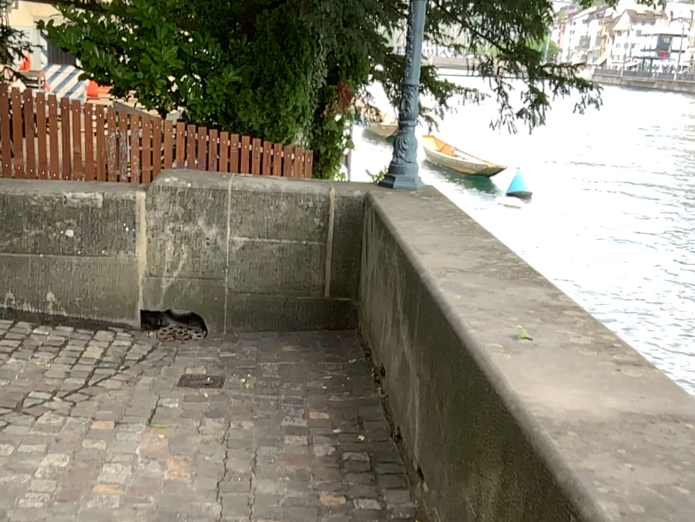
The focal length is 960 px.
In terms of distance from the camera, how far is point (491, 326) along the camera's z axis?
2.63m

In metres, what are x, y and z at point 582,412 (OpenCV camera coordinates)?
(0.49, 0.32, 2.01)

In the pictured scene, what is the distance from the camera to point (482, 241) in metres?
3.94

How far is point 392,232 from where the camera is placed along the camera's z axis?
164 inches

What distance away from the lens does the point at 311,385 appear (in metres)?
4.39

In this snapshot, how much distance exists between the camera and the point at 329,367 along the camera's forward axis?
4708mm

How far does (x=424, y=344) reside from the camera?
3.19 m

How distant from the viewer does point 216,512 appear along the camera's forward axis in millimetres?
2986

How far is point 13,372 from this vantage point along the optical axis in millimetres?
4220

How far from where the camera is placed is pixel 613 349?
2.52 meters

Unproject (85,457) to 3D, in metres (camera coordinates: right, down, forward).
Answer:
(-0.92, 0.69, 3.33)
